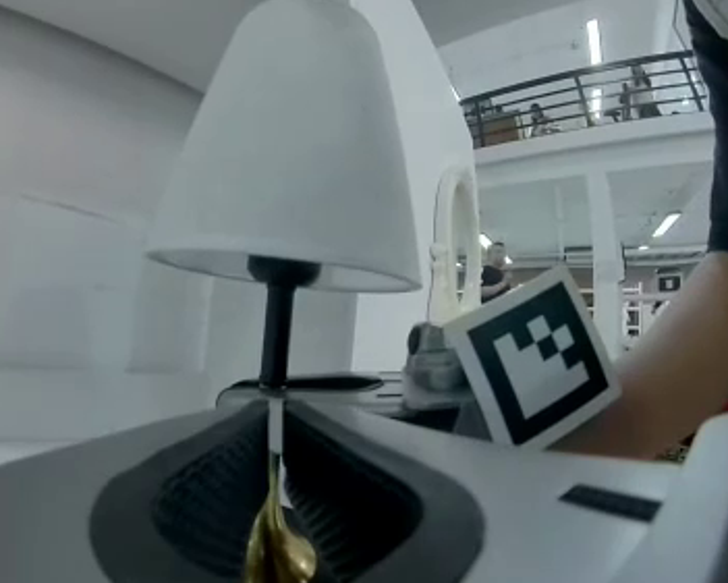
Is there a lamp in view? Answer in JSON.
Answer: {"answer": true}
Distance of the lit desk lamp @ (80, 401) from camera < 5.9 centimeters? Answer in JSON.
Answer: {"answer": null}
